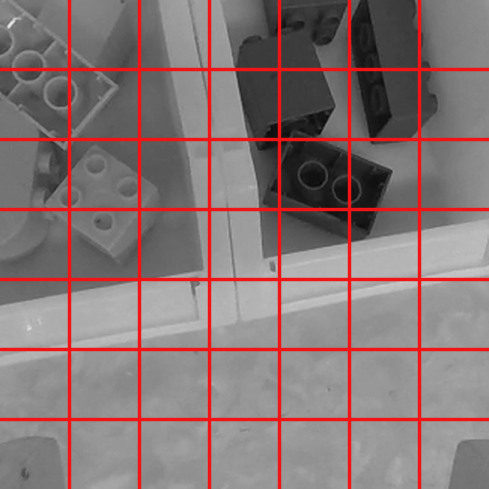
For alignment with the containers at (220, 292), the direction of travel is left.
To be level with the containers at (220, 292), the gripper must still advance 5 inches.
